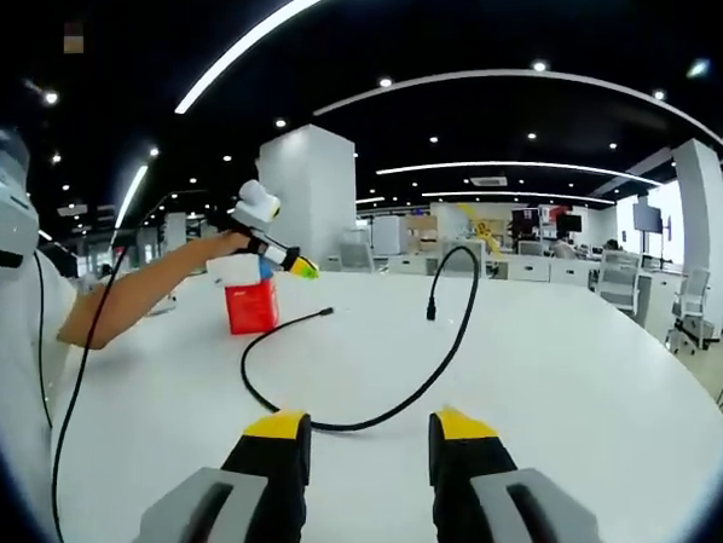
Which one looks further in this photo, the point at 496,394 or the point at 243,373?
the point at 243,373

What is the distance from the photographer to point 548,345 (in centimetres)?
29.4

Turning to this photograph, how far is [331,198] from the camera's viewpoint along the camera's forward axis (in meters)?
3.00

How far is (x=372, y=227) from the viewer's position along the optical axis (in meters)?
2.58

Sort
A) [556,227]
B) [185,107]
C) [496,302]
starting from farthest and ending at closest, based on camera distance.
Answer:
1. [556,227]
2. [185,107]
3. [496,302]

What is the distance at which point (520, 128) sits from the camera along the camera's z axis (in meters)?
2.90

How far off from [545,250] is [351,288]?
379.9 centimetres

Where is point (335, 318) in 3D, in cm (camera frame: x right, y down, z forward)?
(-5.1, 9.2, 49.3)

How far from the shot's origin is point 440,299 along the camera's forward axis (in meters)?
0.62

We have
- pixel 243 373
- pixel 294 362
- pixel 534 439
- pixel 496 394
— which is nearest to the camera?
pixel 534 439

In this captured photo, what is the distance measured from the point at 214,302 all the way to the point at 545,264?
226.6cm

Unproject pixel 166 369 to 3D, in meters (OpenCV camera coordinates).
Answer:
(-0.271, 0.129, 0.257)

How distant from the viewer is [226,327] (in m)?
0.45

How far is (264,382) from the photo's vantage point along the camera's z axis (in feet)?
0.83

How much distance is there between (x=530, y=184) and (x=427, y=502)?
642.4cm

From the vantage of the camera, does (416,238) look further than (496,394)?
Yes

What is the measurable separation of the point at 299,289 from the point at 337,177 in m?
2.60

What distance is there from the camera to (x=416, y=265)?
7.755 ft

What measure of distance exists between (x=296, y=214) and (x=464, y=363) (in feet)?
9.29

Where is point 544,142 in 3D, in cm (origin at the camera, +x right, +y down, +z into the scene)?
(303.9, -224.2, 306.9)

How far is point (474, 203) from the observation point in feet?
16.30

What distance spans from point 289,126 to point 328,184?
4.028ft
